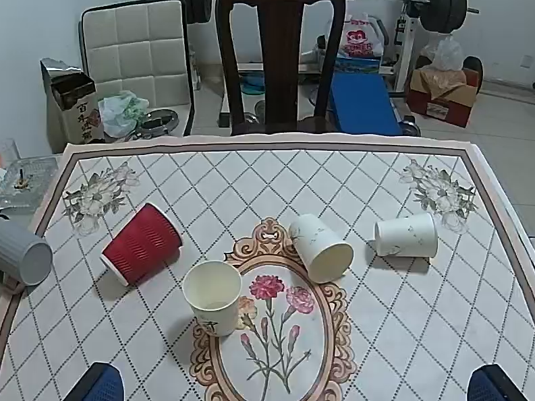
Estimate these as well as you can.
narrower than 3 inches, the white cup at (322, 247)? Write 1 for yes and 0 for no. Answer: 1
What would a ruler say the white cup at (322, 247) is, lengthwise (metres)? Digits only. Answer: 0.109
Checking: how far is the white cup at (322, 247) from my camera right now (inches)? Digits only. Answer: 22.7
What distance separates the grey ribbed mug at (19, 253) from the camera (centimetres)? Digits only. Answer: 53.9
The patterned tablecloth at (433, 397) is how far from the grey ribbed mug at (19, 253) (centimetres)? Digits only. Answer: 63.7
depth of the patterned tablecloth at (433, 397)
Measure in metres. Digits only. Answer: 0.506
